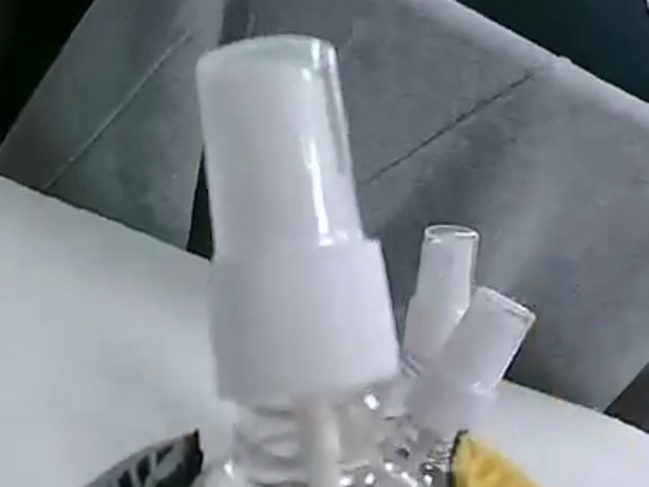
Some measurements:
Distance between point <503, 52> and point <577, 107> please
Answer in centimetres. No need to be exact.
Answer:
6 cm
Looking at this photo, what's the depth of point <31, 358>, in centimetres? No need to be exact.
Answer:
33 cm
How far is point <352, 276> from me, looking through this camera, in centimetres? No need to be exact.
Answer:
12 cm
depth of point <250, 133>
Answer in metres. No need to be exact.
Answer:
0.12 m
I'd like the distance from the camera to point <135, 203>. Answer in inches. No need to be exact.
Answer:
19 in
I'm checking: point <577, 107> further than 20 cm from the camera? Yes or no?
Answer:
yes
